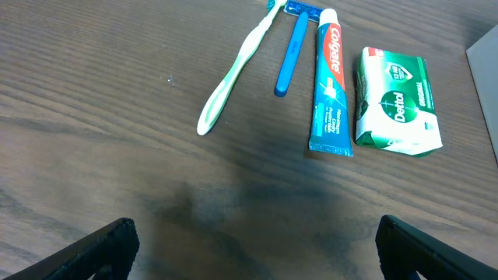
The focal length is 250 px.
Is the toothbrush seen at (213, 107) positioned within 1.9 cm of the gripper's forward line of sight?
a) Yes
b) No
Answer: b) No
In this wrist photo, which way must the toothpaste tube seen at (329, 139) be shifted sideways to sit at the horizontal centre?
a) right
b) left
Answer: b) left
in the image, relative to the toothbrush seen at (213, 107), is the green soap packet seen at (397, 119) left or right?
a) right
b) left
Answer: a) right
